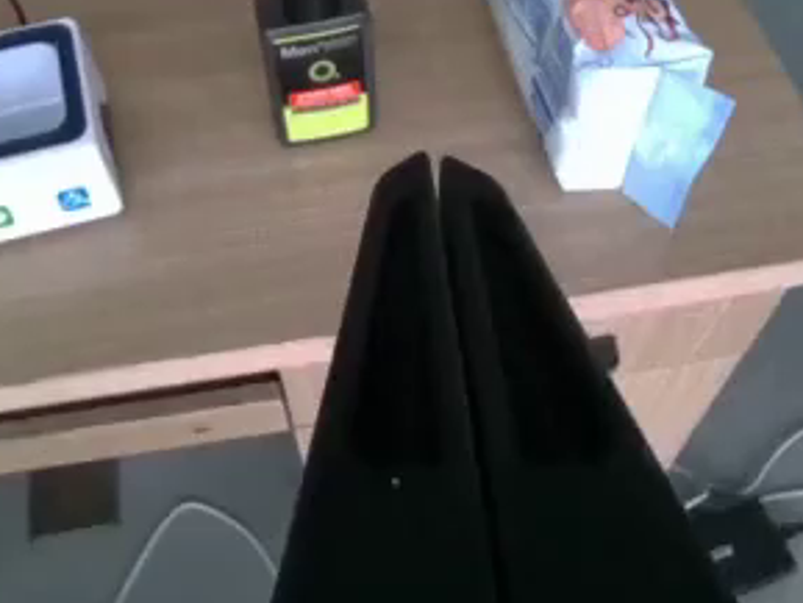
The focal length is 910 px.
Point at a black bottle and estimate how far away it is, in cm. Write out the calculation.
Pixel: (312, 15)
Endpoints: (261, 47), (371, 27)
Apparent span = √((371 − 261)² + (47 − 27)²) = 112 px
True span ≈ 6.1 cm
Distance from the camera = focal length × true span / apparent span = 910 × 6.1 / 112 = 49.6 cm
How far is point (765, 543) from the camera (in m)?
1.113
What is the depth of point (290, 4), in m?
0.488
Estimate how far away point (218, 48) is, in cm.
58.6
